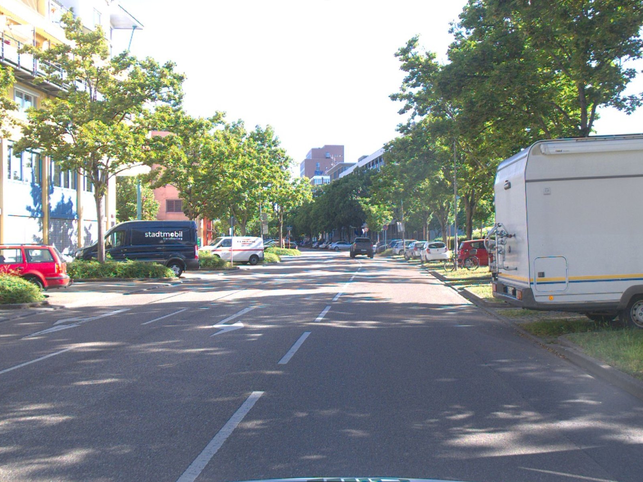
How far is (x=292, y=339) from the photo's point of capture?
10.2 meters

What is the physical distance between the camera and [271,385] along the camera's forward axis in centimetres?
689

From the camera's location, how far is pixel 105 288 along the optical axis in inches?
908

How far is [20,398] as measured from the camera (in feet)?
21.8

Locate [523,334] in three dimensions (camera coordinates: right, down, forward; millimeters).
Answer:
(3427, 1513, 10988)

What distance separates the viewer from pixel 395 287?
22.0 meters

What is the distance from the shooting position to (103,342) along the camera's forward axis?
10510 mm

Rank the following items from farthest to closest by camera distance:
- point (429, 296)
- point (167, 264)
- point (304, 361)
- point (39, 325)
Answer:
point (167, 264)
point (429, 296)
point (39, 325)
point (304, 361)

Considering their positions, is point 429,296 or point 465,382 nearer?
point 465,382

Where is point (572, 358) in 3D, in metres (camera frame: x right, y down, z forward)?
(3.37, 1.50, 8.70)

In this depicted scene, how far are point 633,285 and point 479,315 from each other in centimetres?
418

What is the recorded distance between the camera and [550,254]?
1001 centimetres

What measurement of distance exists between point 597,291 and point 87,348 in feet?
25.8

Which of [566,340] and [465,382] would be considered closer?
[465,382]

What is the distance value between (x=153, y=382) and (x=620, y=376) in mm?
5172

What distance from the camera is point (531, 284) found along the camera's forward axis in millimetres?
9984

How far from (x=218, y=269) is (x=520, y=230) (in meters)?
28.3

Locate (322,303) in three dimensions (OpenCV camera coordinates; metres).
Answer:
(0.03, 1.49, 16.19)

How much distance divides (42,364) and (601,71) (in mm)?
9246

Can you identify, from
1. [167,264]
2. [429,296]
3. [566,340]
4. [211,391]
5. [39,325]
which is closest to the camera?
[211,391]

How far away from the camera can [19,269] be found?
18.0 metres

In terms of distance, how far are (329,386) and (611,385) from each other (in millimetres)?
3074

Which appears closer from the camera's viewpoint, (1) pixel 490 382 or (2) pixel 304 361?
(1) pixel 490 382
